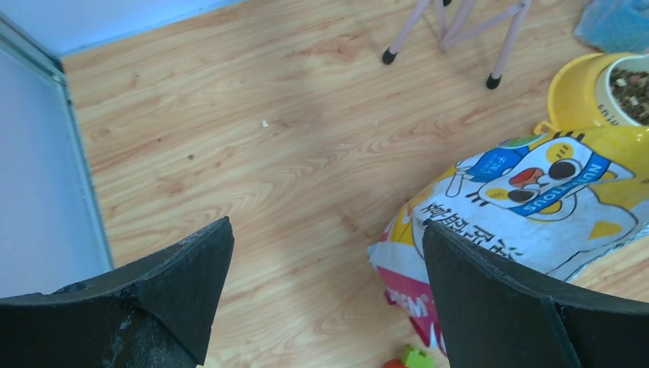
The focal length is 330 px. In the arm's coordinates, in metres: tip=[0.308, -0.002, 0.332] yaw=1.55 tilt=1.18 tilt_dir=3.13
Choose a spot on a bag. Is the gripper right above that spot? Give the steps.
Bag: pixel (544, 198)
Going straight down, the gripper lands at: (327, 265)
Gap right in the image ≈ 0.184 m
Gap up in the image ≈ 0.047 m
Image right, in the arm's axes = (cos(yaw), sin(yaw)) = (cos(1.55), sin(1.55)) = (0.021, 1.000)
Image up, in the arm's axes = (-sin(yaw), cos(yaw)) = (-1.000, 0.021)
Move = gap right × image right + gap up × image up = 0.184 × (0.021, 1.000) + 0.047 × (-1.000, 0.021) = (-0.043, 0.185) m
Goal = tip + move = (0.308, -0.002) + (-0.043, 0.185) = (0.265, 0.183) m
Length of the move = √((-0.043)² + 0.185²) = 0.190 m
Lined up (within 0.02 m)? 0.190 ≥ 0.02, so no
